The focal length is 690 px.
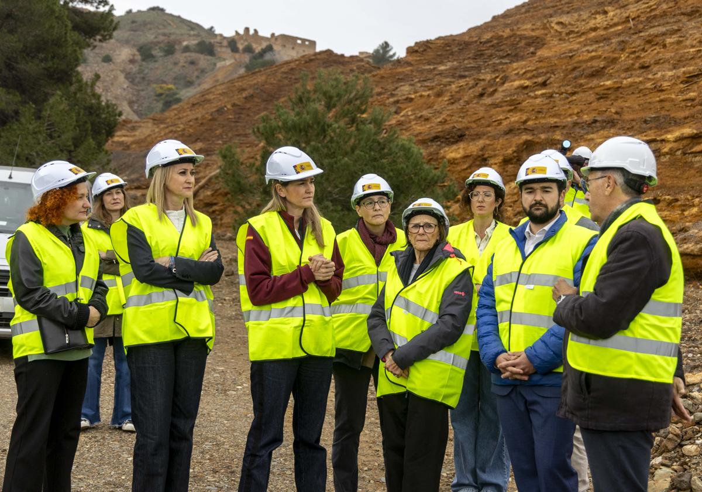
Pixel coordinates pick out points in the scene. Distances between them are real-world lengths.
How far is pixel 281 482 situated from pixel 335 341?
1485mm

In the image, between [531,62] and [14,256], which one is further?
[531,62]

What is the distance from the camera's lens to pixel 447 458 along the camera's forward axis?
6480 mm

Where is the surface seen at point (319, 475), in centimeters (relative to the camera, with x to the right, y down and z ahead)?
(-20, 150, 454)

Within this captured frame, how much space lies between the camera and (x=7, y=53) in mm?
19672

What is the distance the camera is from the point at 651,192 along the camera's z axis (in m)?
13.6

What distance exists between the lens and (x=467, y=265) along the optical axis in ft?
14.5

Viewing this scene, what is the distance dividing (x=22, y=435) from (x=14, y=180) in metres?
7.16

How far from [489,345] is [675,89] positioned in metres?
15.4

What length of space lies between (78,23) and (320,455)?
72.2 ft

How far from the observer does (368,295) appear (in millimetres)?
5145

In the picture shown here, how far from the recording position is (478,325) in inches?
171

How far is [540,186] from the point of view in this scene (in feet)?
14.1

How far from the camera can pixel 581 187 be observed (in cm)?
627

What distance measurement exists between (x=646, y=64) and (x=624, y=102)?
2078 mm

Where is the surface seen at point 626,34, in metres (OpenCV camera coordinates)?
(8.66, -6.65, 21.80)

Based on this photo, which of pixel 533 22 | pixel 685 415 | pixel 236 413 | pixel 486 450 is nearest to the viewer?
pixel 685 415

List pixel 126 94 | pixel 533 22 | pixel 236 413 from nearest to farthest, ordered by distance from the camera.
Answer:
pixel 236 413 → pixel 533 22 → pixel 126 94

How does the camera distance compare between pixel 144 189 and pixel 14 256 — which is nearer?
pixel 14 256

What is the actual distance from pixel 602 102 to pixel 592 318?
16970 mm

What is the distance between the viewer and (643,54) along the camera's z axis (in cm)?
1988

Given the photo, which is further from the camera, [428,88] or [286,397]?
[428,88]

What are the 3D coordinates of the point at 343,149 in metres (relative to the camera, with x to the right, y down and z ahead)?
(-0.14, -1.82, 13.13)
